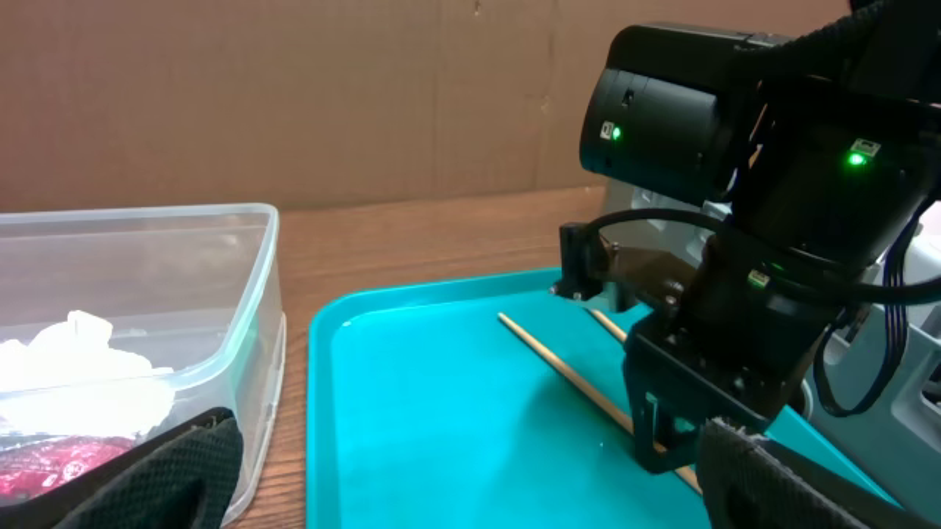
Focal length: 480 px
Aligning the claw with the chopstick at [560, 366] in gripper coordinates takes 2.6 inches right and 6.0 inches down.
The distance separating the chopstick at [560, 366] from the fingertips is 10.8 inches.
